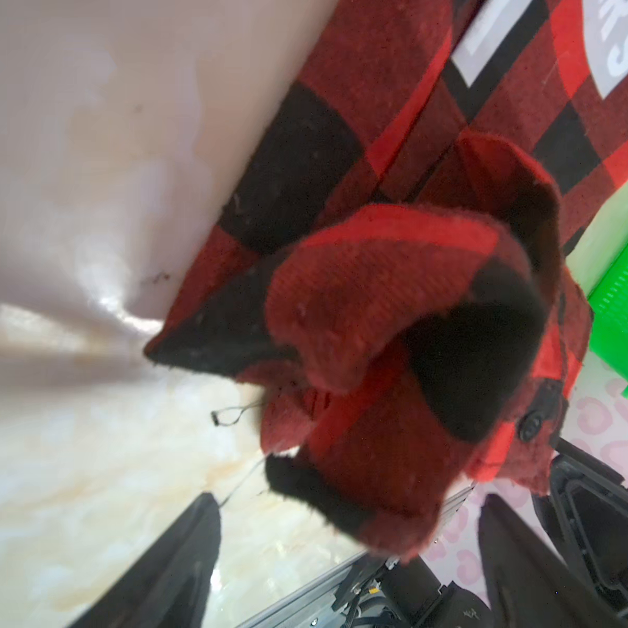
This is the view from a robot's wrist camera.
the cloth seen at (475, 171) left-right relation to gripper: right
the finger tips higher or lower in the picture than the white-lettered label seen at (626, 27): lower
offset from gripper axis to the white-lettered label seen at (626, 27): 10.3cm to the right; 11.7cm up
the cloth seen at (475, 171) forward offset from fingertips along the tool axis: 6.1cm
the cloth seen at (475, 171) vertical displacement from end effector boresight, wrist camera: 7.5cm up
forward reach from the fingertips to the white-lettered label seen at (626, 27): 9.4cm
